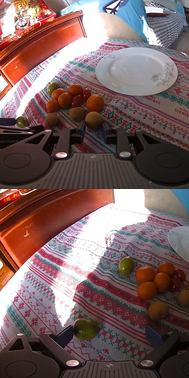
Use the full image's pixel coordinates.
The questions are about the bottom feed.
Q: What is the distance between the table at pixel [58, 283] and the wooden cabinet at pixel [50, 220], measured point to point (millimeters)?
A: 196 millimeters
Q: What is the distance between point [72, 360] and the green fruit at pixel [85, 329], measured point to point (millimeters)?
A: 89 millimeters
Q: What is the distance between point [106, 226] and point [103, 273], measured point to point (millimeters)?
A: 181 millimeters
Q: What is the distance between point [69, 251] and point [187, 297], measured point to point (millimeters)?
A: 260 millimeters
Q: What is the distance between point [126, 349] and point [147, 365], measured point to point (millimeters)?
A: 102 millimeters
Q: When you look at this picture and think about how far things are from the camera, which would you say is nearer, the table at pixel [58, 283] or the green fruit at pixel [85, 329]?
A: The green fruit
